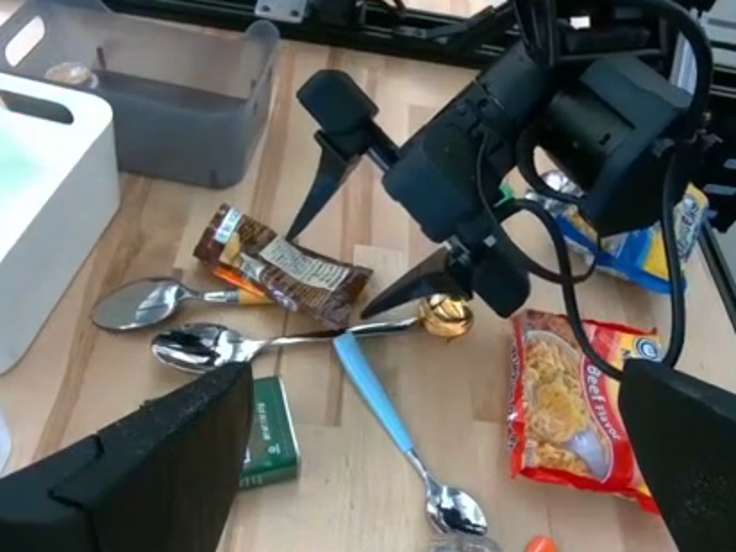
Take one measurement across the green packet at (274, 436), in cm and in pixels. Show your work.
True size ≈ 5.5 cm
Edge pixels: (268, 483), (282, 386)
Size in the image = √((282 − 268)² + (483 − 386)²) = 98 px
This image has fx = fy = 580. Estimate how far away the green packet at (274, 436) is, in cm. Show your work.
Distance = focal length × true size ÷ size in the image = 580 × 5.5 ÷ 98 = 32.6 cm
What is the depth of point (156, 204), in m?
0.458
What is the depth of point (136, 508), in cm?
6.7
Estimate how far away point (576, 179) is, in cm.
29.9
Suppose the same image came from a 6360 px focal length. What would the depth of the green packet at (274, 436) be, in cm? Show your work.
Distance = focal length × true size ÷ size in the image = 6360 × 5.5 ÷ 98 = 356.9 cm
